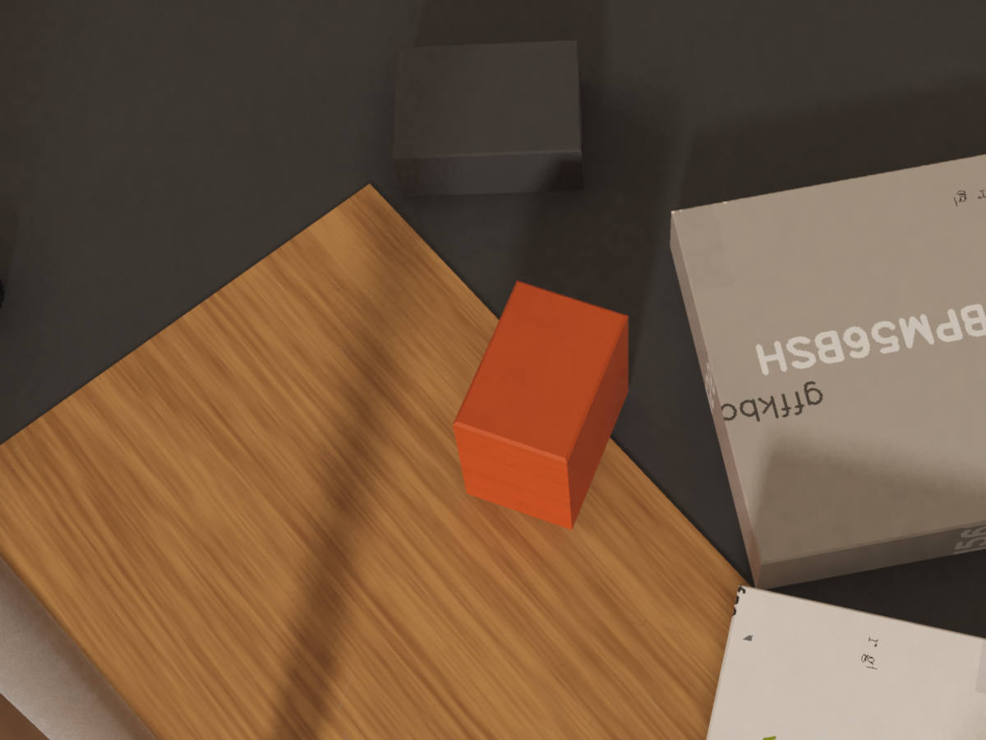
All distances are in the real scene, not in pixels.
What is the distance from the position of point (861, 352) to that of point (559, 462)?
12.1cm

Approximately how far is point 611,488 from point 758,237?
0.105 m

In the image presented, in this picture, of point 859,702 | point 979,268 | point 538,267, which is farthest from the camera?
point 538,267

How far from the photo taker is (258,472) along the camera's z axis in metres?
0.650

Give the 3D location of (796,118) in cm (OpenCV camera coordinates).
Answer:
(11.8, -9.7, 70.5)

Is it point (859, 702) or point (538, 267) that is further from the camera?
point (538, 267)

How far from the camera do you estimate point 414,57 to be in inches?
27.39

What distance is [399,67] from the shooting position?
694 mm

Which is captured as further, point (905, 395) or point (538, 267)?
point (538, 267)

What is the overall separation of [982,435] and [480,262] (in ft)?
0.640

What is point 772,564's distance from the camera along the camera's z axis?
0.598 meters

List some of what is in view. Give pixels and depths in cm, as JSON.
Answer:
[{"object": "block", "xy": [543, 404], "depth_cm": 58.9}]

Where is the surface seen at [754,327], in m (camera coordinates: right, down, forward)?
(0.091, -0.015, 0.635)

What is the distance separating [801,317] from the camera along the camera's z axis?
25.02 inches

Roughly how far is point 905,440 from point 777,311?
0.211 feet

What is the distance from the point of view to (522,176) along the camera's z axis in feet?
2.254

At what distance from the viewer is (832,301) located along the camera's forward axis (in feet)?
2.092

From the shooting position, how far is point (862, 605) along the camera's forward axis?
2.016 feet
